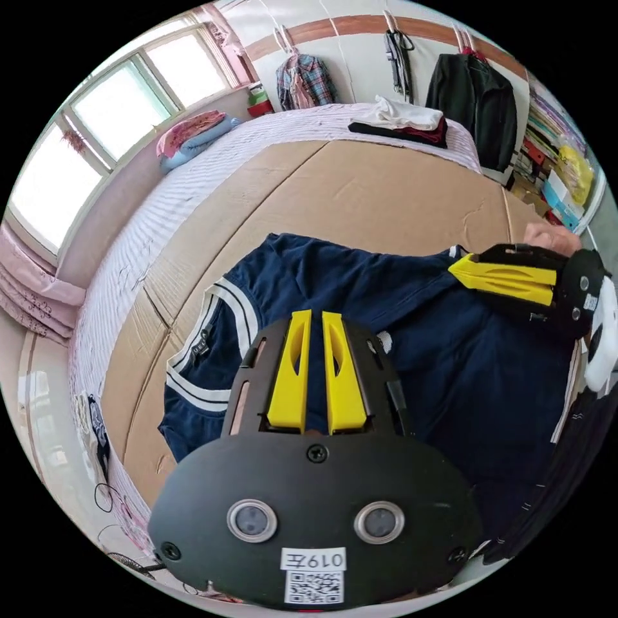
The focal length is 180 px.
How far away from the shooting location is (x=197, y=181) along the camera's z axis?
771 millimetres

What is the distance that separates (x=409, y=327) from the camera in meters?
0.24

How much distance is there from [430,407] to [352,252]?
26.4 centimetres

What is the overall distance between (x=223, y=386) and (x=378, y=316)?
282 mm

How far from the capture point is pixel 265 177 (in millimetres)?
501

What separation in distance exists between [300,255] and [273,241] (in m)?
0.07

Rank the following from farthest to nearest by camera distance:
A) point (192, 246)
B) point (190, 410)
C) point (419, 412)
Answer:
point (192, 246)
point (190, 410)
point (419, 412)

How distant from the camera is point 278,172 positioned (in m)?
0.49

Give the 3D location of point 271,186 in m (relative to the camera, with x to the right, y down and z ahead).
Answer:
(-0.129, -0.389, 0.471)

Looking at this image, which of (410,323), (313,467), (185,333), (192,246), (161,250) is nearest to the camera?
(313,467)

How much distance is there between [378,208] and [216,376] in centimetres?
47.0

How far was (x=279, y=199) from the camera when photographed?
0.43 meters

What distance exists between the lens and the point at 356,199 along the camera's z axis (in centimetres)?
36.7

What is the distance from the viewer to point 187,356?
325 millimetres

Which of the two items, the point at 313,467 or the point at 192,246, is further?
the point at 192,246

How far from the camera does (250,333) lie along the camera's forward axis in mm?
302

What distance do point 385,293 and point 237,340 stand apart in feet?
0.86

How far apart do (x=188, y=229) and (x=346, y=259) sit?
577 millimetres

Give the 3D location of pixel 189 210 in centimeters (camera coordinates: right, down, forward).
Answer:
(-56.4, -46.7, 63.3)

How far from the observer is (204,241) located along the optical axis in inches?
17.91

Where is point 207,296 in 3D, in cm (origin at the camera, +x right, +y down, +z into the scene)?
(-22.9, -3.5, 35.4)

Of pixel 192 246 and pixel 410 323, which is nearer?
pixel 410 323

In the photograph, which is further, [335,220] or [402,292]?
[335,220]
